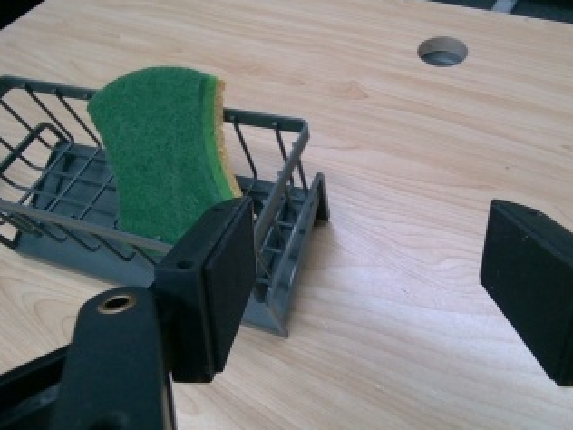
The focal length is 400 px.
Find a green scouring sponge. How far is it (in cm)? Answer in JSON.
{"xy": [155, 109], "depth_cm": 20.7}
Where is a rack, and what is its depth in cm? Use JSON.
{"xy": [48, 216], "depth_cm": 20.7}
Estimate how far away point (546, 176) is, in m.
0.305
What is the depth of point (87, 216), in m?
0.285
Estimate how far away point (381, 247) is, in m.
0.285
